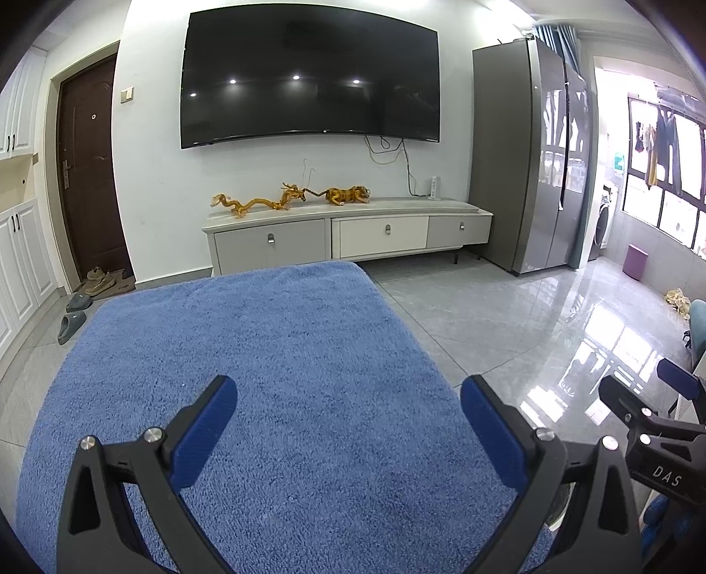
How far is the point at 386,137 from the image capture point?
1472 mm

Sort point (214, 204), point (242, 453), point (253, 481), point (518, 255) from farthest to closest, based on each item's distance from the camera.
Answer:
point (518, 255)
point (214, 204)
point (242, 453)
point (253, 481)

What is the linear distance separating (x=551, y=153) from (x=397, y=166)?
3.531 ft

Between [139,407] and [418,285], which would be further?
[418,285]

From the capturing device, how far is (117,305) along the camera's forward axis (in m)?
0.410

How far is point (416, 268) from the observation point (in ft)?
5.508

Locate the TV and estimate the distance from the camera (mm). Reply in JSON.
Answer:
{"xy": [309, 80], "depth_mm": 1096}

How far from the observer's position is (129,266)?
1615 mm

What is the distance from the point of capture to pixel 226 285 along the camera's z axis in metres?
0.470

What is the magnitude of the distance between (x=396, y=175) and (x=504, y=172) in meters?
0.763

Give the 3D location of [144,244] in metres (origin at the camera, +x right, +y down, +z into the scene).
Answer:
(-1.213, -0.315, 1.255)

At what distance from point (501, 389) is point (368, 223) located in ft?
3.391

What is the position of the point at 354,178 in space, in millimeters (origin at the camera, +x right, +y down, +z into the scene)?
(33, -729, 1541)

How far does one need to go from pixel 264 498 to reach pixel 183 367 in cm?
20.2

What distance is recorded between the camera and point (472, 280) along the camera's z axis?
5.155ft

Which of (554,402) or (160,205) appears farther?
(160,205)

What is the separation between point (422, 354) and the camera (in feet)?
1.060

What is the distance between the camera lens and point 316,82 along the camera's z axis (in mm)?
1117

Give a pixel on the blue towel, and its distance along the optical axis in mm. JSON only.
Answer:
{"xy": [283, 375], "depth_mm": 291}
